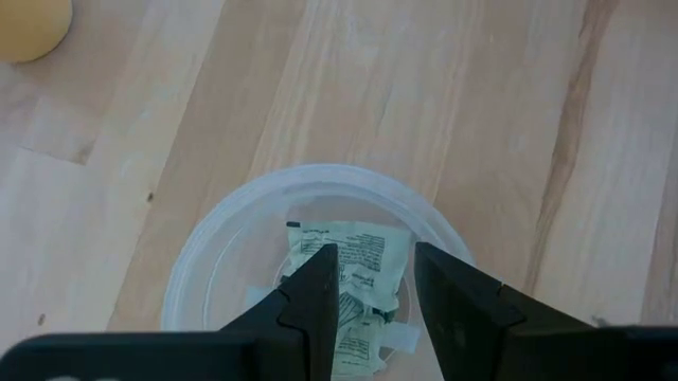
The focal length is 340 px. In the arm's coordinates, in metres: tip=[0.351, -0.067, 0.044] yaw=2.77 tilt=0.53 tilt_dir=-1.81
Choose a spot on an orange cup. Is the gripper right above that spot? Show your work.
Orange cup: pixel (34, 19)
Where the gripper would land: (372, 254)
Gap right in the picture ~ -0.180 m
Gap up in the picture ~ 0.125 m
Picture right, in the arm's axes = (cos(yaw), sin(yaw)) = (cos(2.77), sin(2.77)) = (-0.932, 0.363)
Picture up, in the arm's axes = (-sin(yaw), cos(yaw)) = (-0.363, -0.932)
Move = gap right * picture right + gap up * picture up = -0.180 * (-0.932, 0.363) + 0.125 * (-0.363, -0.932) = (0.122, -0.182) m
New position = tip + move = (0.351, -0.067) + (0.122, -0.182) = (0.473, -0.249) m
Length of the move = sqrt(0.122**2 + (-0.182)**2) = 0.219 m
Lined up (within 0.02 m)? 0.219 >= 0.02, so no
